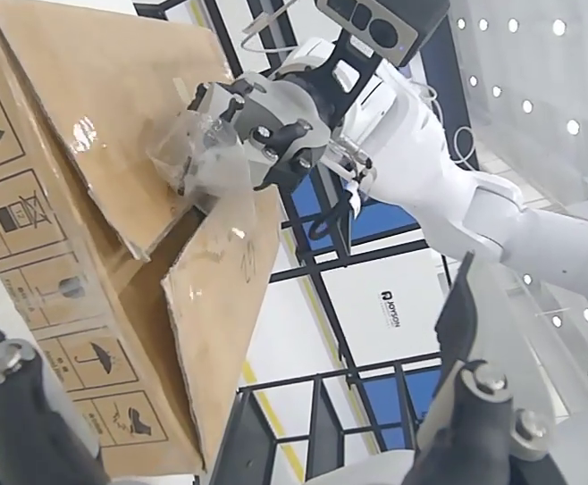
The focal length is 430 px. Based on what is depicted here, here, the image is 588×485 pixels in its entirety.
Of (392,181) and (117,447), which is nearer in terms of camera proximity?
(117,447)

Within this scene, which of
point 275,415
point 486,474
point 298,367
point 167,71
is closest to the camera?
point 486,474

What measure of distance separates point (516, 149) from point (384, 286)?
10.566 feet

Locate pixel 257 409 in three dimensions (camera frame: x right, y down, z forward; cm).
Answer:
(-16.3, 75.3, 192.3)

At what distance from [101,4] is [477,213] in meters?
0.54

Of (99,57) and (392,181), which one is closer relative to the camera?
(99,57)

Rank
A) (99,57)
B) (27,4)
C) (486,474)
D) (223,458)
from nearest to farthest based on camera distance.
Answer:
1. (486,474)
2. (27,4)
3. (99,57)
4. (223,458)

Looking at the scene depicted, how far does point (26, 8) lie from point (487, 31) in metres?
6.22

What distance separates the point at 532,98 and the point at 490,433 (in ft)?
19.65

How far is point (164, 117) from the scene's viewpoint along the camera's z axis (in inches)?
9.88

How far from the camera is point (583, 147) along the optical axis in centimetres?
479.4

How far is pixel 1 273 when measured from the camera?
0.605 ft

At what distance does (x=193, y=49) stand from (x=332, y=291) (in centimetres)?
316.1

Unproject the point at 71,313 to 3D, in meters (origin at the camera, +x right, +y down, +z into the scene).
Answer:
(-0.102, 0.033, 0.188)

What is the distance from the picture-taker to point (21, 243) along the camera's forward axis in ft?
0.58

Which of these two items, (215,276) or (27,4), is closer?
(27,4)

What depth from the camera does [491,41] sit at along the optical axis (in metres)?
5.34

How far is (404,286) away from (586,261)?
2.87m

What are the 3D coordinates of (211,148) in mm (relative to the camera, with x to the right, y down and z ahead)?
(-43, -48, 218)

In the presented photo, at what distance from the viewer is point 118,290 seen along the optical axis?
18.6 cm

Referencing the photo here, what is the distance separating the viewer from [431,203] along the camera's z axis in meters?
0.48

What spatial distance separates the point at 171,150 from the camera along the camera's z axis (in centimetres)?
22.0

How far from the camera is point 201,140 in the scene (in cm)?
21.8
